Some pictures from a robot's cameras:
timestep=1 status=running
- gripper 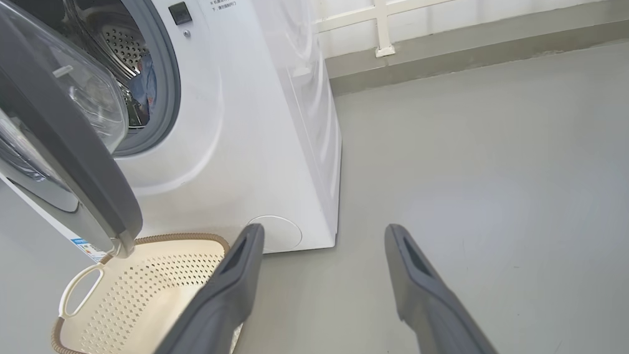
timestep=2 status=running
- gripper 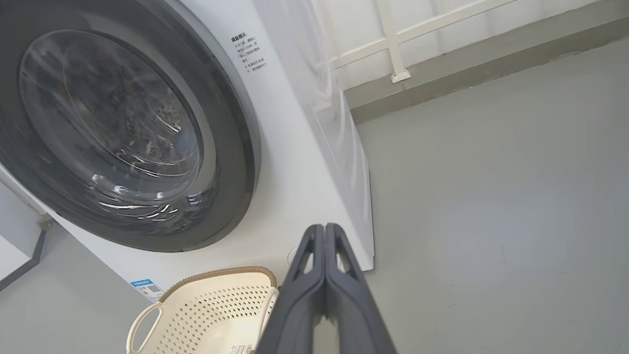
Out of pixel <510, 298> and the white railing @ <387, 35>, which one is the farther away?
white railing @ <387, 35>

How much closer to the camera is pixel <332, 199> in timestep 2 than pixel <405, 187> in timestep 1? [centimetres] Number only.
18.8

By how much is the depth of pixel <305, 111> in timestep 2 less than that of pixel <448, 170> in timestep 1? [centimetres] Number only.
26.6

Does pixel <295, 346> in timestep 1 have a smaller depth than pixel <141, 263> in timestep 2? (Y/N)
Y.

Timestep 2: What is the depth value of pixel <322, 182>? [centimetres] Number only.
48.6

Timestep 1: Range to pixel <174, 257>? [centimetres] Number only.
58.3

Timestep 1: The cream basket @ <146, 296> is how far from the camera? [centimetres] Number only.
61.2

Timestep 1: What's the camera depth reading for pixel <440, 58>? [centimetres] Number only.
106.7

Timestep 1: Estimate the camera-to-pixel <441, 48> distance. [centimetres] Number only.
109.4

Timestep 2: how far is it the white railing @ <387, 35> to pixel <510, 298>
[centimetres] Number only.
96.1

